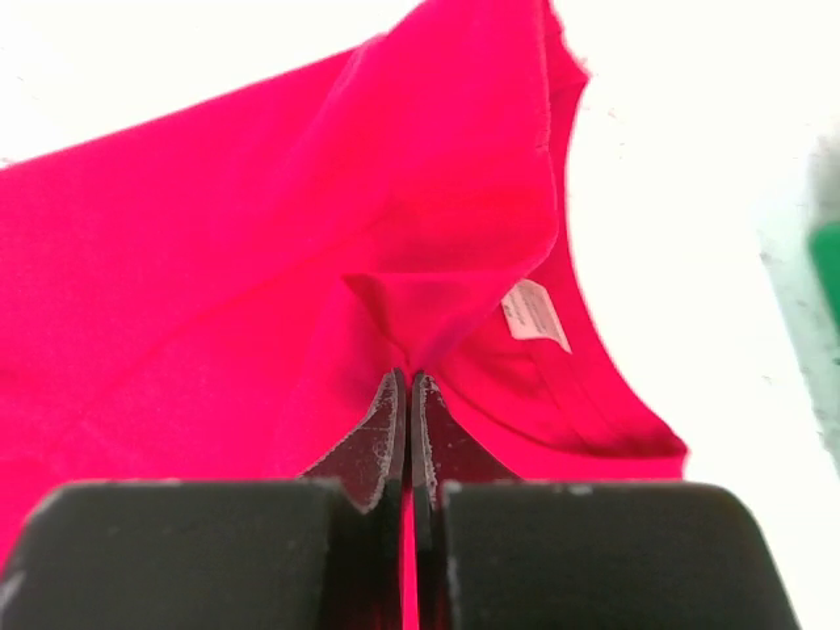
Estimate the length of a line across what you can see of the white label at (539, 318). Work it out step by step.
Actual span ≈ 1.9 cm
Edges: (511, 330), (555, 312)
Span in pixels = √((555 - 511)² + (330 - 312)²) = 48 px
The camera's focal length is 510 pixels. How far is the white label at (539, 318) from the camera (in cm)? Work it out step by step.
Distance = focal length × actual span / span in pixels = 510 × 1.9 / 48 = 20.2 cm
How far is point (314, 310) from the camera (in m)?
0.199
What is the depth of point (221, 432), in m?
0.198
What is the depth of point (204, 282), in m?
0.199
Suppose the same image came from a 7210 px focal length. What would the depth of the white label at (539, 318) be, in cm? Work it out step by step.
Distance = focal length × actual span / span in pixels = 7210 × 1.9 / 48 = 285.4 cm
